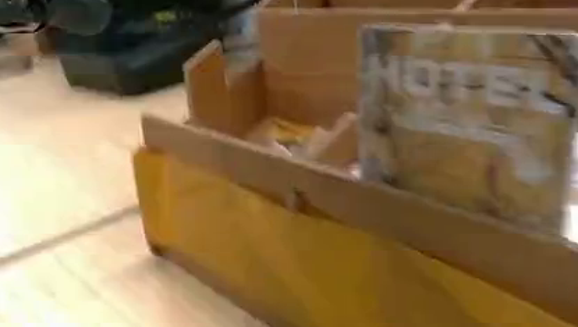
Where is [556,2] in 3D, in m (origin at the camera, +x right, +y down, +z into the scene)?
(0.097, -0.059, 0.249)

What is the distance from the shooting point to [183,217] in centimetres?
25.6

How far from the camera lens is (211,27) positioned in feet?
2.17

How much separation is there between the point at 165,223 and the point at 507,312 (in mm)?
158

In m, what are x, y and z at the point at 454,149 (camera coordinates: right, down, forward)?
(0.038, -0.003, 0.154)

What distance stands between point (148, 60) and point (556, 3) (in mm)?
432

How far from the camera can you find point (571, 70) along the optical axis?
132 millimetres

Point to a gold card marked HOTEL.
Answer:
(472, 118)

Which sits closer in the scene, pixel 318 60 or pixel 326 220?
pixel 326 220

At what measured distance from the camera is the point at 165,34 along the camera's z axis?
65.3cm

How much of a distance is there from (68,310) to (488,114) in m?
0.18

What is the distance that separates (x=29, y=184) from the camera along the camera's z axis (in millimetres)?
393

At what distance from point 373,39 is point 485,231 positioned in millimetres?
54

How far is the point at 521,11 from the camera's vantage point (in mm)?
210

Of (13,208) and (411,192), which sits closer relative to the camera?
(411,192)

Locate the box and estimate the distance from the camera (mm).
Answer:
(368, 316), 187 mm

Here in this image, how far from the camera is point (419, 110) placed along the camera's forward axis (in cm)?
15.8

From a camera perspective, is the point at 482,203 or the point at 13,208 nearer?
the point at 482,203

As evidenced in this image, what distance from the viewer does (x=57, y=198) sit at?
362mm
